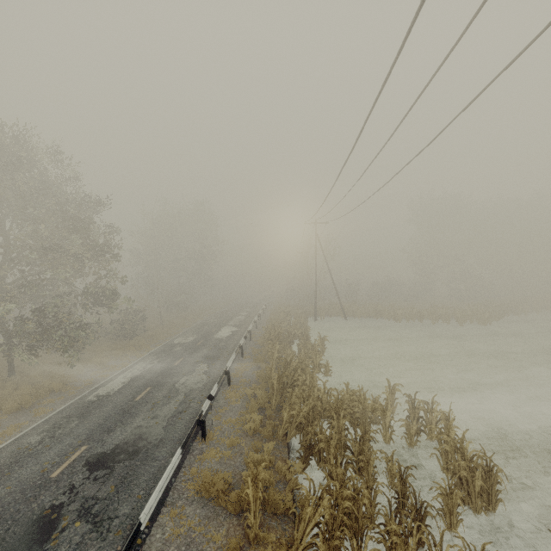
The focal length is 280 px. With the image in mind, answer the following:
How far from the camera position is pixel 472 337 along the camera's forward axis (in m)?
23.8

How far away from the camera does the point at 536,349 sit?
66.0ft

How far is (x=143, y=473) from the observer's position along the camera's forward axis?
28.5 ft

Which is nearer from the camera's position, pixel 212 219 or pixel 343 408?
pixel 343 408

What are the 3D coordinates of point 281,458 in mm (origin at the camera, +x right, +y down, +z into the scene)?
(222, 6298, 9484)

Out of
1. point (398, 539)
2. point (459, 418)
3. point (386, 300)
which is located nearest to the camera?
point (398, 539)

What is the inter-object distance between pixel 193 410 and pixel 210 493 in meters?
5.11

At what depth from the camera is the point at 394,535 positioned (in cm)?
571

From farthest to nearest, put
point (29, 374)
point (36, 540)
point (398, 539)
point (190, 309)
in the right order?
point (190, 309) → point (29, 374) → point (36, 540) → point (398, 539)

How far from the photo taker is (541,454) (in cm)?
956

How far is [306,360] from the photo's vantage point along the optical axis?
53.8ft

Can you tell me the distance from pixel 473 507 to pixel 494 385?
10.3 metres

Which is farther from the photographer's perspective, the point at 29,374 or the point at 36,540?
the point at 29,374

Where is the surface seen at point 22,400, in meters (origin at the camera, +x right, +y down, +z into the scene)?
(-12.64, 6.27, 13.78)

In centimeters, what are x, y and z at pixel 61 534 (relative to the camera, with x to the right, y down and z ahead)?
(-518, 627, 668)

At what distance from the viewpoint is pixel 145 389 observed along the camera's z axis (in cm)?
1495

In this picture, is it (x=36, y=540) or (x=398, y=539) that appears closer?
(x=398, y=539)

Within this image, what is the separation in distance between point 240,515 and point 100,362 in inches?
698

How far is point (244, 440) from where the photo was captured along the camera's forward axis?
10.4 m
